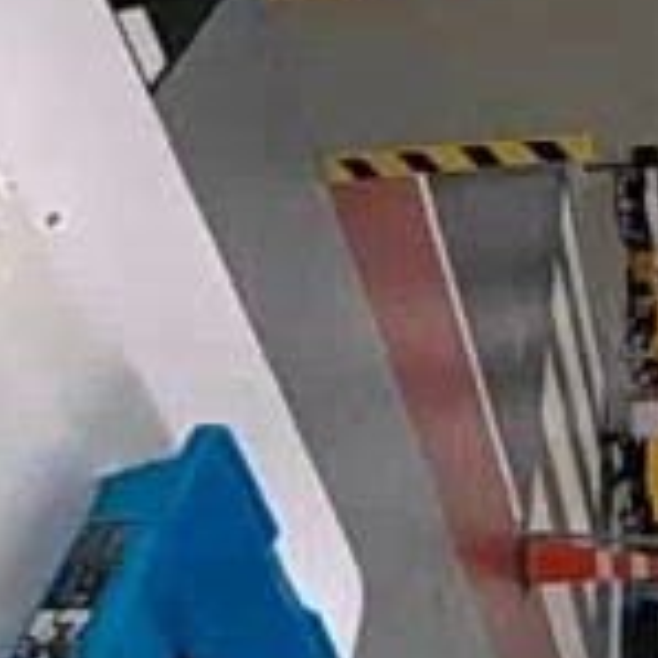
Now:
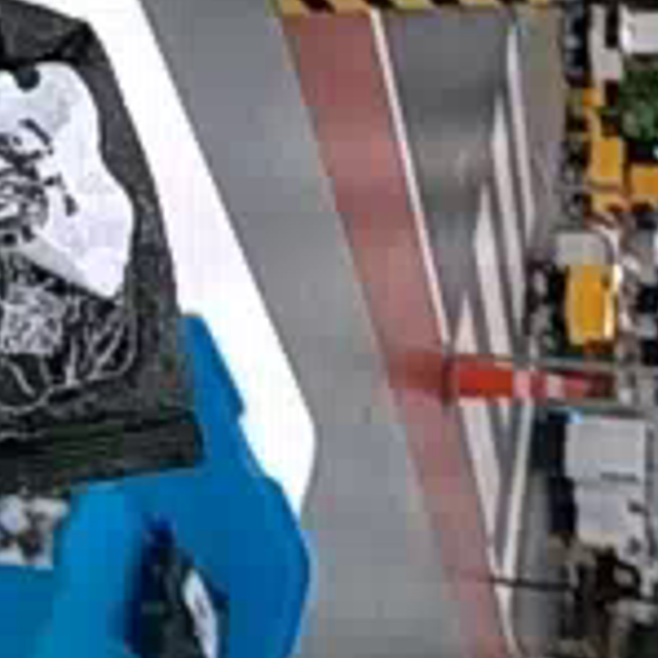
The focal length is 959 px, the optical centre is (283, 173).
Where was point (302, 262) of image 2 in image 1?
[361, 433]
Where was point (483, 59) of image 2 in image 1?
[537, 224]
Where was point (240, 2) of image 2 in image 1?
[287, 172]
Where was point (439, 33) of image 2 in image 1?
[488, 197]
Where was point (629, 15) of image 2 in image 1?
out of view
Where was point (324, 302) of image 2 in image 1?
[386, 476]
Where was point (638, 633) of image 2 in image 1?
out of view
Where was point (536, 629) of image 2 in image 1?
out of view
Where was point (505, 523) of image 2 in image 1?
out of view
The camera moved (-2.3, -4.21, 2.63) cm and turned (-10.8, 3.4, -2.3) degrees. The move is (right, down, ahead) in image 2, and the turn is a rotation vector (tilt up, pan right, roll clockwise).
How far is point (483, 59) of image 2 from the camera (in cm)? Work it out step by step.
Same point in image 1: (537, 224)
Lens distortion: small
Corrected for the turn = (537, 224) rotated by (10.8, -3.4, 2.3) degrees = (480, 52)
Parallax in y = 52 − 59 = -7 px, too small to triangulate
Estimated depth ≈ 611.6 cm
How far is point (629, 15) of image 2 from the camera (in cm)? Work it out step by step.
Same point in image 1: out of view, so can't triangulate
Estimated depth ≈ 947.6 cm
